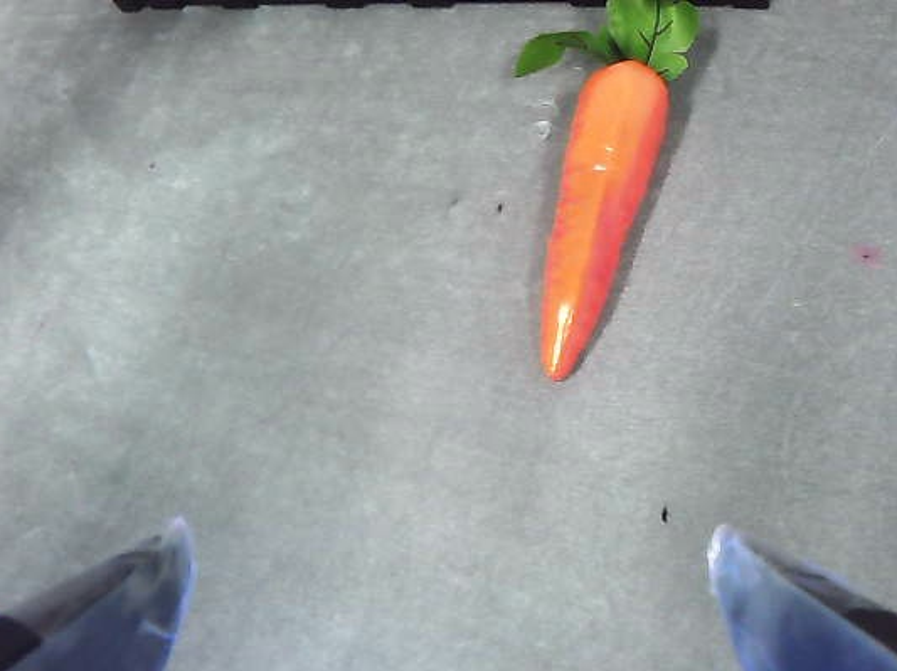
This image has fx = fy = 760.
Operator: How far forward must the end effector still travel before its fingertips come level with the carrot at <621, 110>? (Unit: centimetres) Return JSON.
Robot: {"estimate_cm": 22.5}
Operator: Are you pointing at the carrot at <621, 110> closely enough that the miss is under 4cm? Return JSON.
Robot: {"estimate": false}
